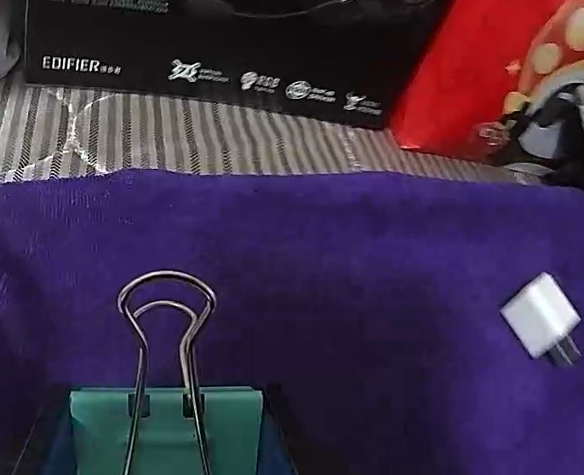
Query: Depth of the surface at <412, 83> from the viewer?
[A] 11.0cm [B] 29.7cm [C] 18.1cm
Result: B
Query: How far is the surface at <439, 249> from where the picture was taken?
[A] 46.7cm [B] 87.3cm [C] 163.1cm [D] 25.0cm
Result: D
Query: Tell me the distance from the viewpoint to the white plug charger at <536, 325>.
[A] 49.5cm [B] 23.3cm
Result: B
Query: Give me the range from the camera to the teal binder clip at <166, 444>.
[A] 26.8cm [B] 16.5cm [C] 43.6cm [D] 10.1cm
Result: D
Query: Along the viewing direction, how far away is the purple cloth at <345, 252>?
[A] 39.8cm [B] 22.2cm [C] 12.4cm [D] 6.9cm
Result: B
Query: Identify the one closer to the camera: the surface at <363, 69> or the surface at <283, 272>.
[A] the surface at <363, 69> [B] the surface at <283, 272>
Result: B
